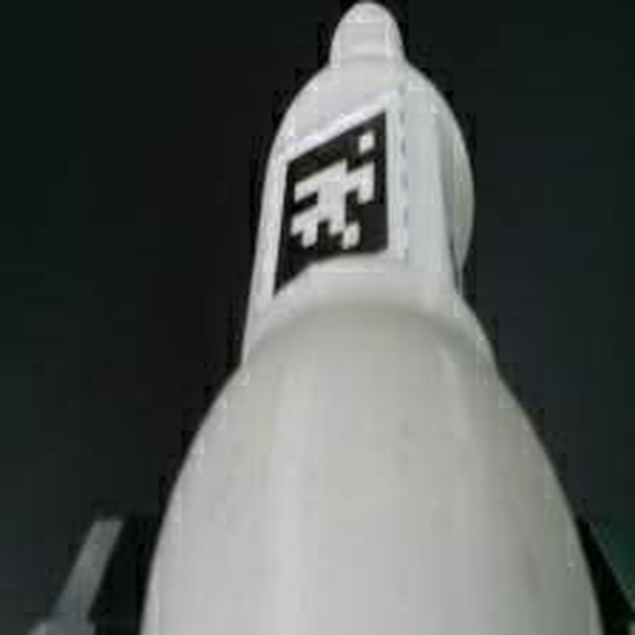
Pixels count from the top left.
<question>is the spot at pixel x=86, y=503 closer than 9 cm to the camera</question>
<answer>Nope.</answer>
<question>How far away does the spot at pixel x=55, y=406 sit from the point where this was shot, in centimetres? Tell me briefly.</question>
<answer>From where the picture was taken, the spot at pixel x=55, y=406 is about 17.0 cm away.</answer>
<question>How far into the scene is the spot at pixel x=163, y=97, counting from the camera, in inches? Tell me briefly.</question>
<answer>In camera coordinates, the spot at pixel x=163, y=97 has a depth of 8.1 in.</answer>
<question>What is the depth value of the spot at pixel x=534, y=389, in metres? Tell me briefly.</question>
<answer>The distance between the lens and the spot at pixel x=534, y=389 is 0.204 m.</answer>
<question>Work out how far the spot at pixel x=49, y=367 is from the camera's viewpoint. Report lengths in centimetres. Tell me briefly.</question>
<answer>Looking through the camera, the spot at pixel x=49, y=367 is about 17.2 cm away.</answer>
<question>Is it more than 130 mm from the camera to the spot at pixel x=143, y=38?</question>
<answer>Yep.</answer>
